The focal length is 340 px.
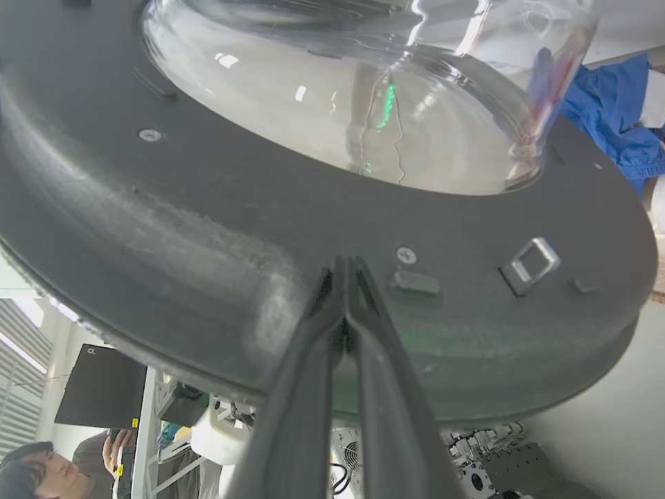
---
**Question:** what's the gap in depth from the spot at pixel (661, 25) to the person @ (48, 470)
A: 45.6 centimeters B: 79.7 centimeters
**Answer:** B

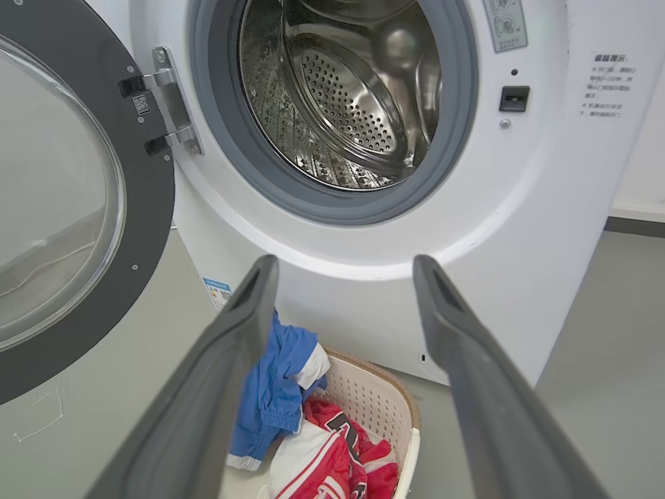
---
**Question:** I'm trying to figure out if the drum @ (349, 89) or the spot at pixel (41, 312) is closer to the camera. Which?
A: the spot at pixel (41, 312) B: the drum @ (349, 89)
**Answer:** A

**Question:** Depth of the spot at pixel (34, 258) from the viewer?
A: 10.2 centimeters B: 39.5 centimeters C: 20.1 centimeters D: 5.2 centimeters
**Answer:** B

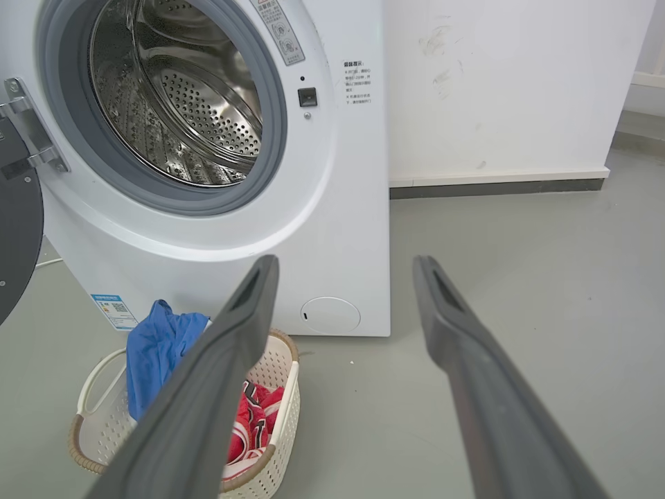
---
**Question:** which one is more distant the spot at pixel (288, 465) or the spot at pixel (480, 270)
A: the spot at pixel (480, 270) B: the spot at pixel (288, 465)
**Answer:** A

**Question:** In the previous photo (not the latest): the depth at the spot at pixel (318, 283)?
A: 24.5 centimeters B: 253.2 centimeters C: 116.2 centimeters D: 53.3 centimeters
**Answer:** D

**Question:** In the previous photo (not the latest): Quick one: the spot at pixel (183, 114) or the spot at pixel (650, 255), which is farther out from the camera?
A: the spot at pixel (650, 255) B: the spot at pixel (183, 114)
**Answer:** A

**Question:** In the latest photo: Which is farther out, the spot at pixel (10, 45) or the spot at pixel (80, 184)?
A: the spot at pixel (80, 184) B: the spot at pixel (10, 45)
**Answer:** A

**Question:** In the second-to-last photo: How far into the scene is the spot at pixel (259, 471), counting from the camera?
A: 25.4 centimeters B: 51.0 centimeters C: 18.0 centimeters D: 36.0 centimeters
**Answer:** B

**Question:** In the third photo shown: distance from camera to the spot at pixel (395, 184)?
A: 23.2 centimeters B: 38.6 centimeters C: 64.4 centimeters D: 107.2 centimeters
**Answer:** D

